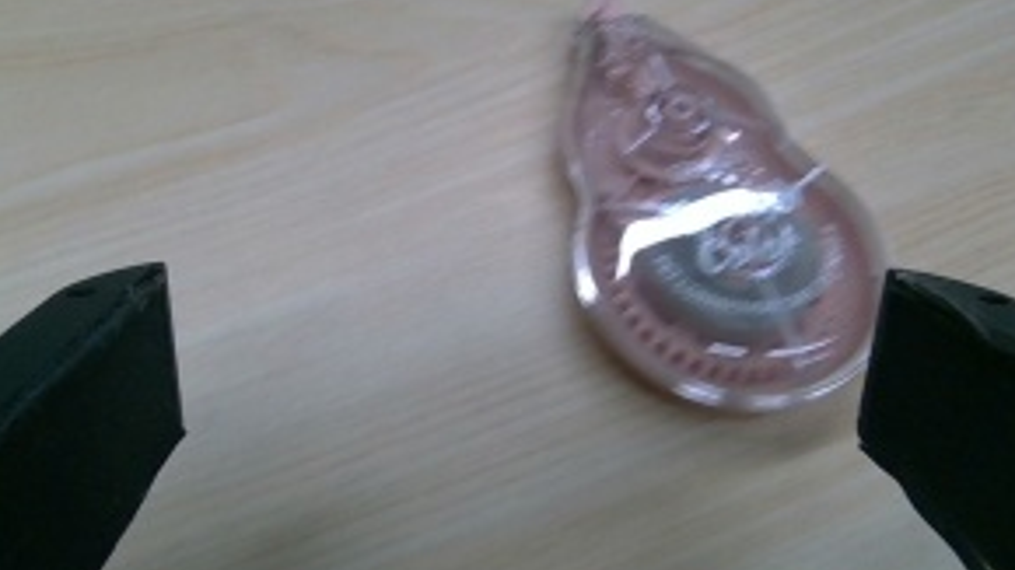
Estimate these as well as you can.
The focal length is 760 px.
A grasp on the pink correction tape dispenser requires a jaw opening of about 49 mm.
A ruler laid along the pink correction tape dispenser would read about 70 mm.
